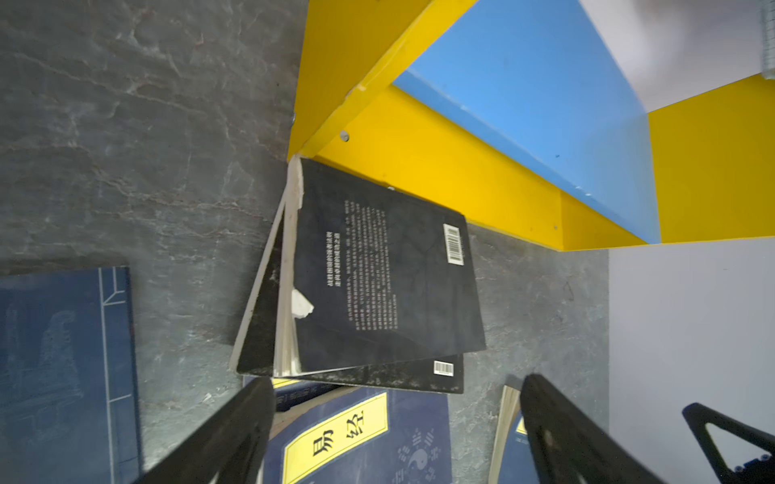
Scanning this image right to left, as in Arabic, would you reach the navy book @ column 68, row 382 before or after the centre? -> after
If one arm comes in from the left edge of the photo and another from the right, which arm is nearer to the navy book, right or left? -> left
